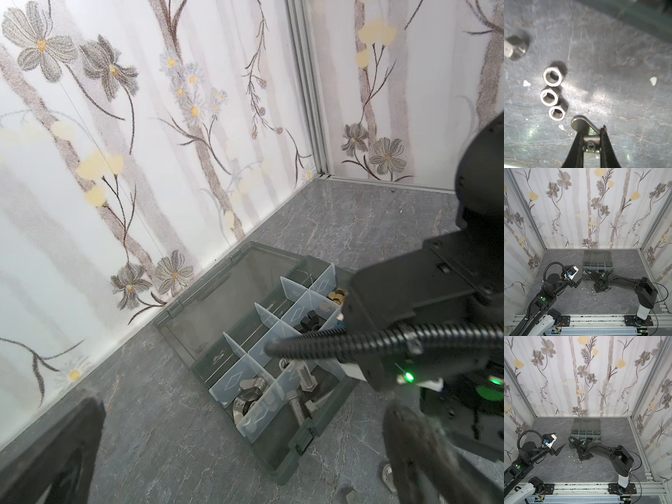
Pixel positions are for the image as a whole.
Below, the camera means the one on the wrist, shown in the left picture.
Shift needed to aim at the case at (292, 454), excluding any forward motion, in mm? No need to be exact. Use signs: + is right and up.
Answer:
(60, -256)
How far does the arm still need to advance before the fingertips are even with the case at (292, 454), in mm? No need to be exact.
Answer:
128
